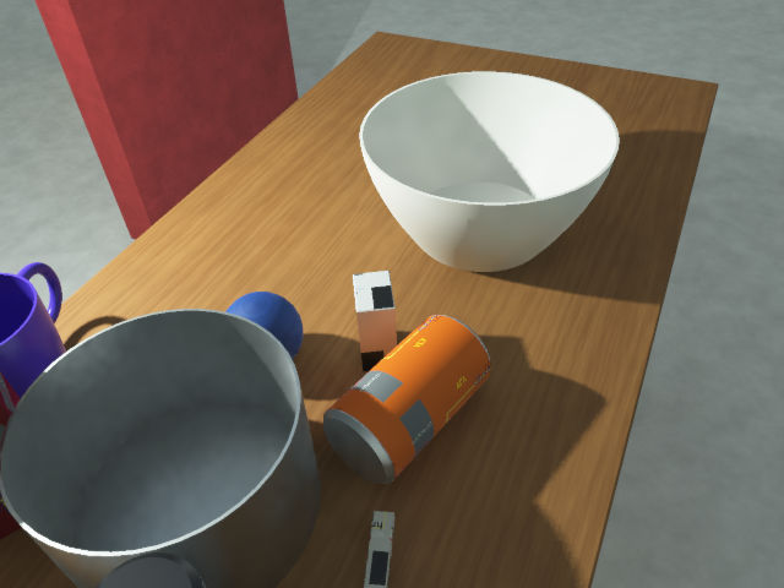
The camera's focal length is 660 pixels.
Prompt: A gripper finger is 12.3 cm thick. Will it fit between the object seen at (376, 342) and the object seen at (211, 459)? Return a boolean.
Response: false

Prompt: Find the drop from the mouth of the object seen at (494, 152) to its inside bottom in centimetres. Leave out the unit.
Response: 10.5

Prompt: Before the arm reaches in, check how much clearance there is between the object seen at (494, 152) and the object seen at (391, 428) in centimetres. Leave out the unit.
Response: 8.0

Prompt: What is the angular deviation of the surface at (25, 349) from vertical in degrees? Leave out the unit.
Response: 1

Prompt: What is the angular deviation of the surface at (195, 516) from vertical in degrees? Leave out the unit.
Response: 90

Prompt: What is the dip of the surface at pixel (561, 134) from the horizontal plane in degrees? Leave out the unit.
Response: 69

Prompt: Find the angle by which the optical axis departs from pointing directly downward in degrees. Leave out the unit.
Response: 46

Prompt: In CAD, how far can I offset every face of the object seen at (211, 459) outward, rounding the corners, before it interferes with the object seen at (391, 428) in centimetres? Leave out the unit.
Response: 1.0

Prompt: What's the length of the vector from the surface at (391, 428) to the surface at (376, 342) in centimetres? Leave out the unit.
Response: 10.1

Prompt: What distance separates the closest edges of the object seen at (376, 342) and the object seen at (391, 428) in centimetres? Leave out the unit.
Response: 0.8

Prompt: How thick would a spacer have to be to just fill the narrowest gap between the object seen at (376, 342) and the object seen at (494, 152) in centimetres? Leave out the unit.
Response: 5.9

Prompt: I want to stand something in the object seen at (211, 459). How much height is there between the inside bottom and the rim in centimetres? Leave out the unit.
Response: 10.5

